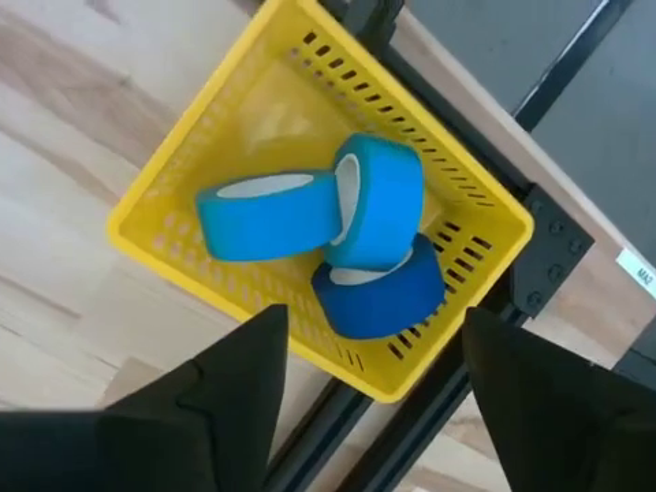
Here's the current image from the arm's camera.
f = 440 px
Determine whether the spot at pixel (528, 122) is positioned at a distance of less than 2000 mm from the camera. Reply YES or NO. YES
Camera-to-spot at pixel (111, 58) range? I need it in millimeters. 195 mm
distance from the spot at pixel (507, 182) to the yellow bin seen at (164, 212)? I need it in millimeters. 180 mm
